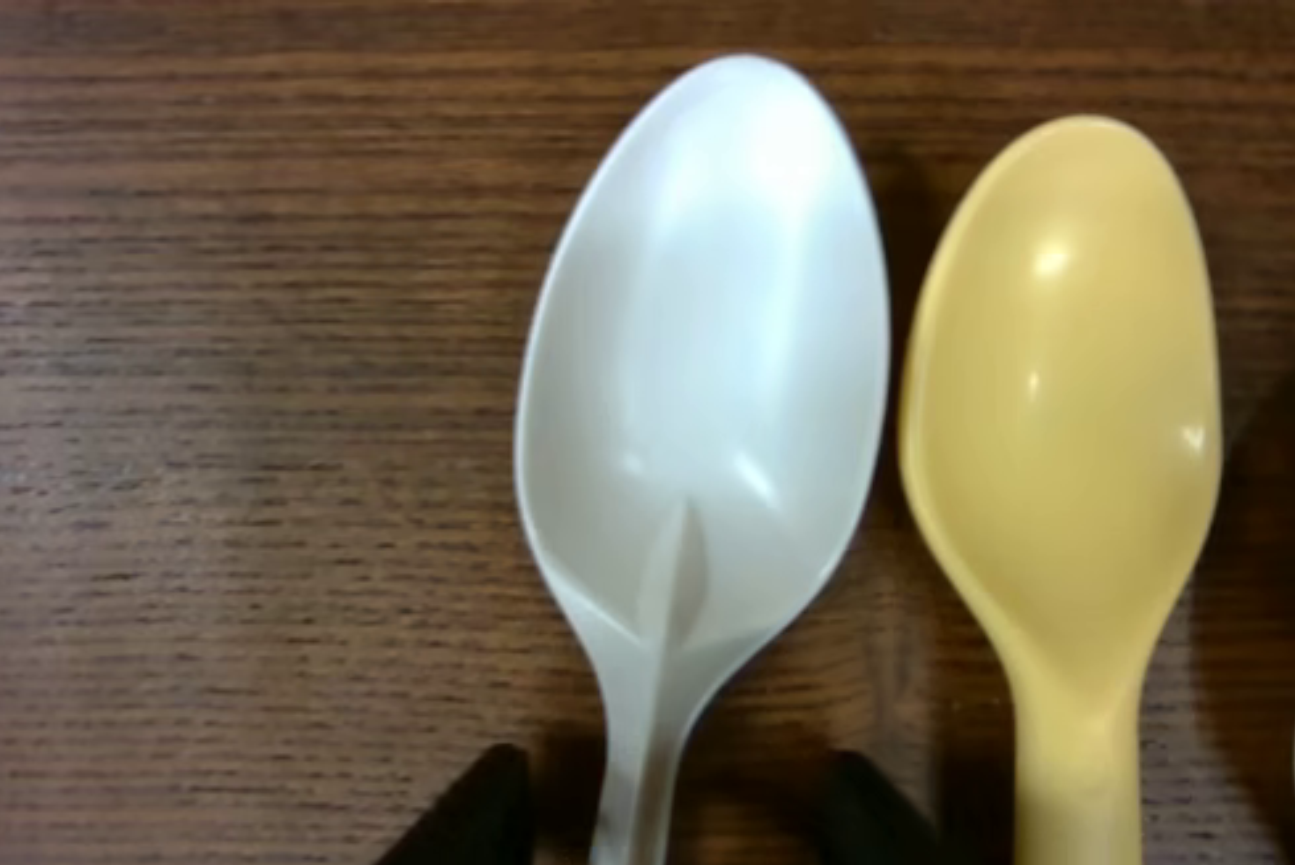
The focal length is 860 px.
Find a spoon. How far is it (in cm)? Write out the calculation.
Position in the image: (701, 398)
Opposite edges: (516, 478), (850, 534)
Apparent size = sqrt((850 - 516)**2 + (534 - 478)**2) = 339 px
Real size ~ 3.5 cm
Depth = focal length * real size / apparent size = 860 * 3.5 / 339 = 8.9 cm
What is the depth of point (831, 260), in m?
0.085
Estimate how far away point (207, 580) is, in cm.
10.0
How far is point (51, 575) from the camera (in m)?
0.101
